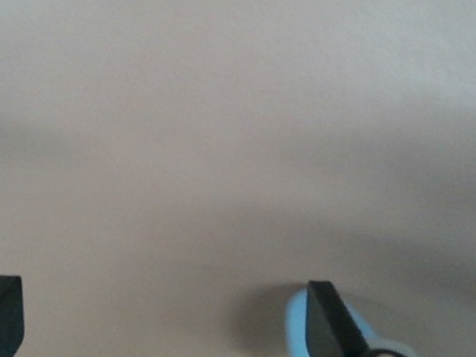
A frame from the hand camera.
the cup seen at (295, 329) offset left or right of the fingertips: right 9.9 centimeters
the cup seen at (295, 329) vertical displacement from end effector boresight, wrist camera: down 14.3 centimeters
